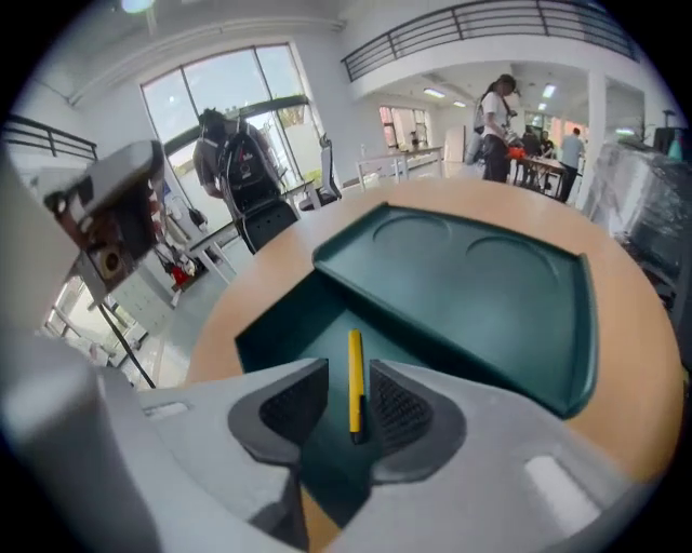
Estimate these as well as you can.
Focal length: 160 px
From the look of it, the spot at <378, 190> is 0.52 m from the camera.
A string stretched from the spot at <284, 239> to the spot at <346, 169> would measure 4.38 m.
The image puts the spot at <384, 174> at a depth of 4.50 m.
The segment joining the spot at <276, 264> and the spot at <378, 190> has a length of 0.42 m.
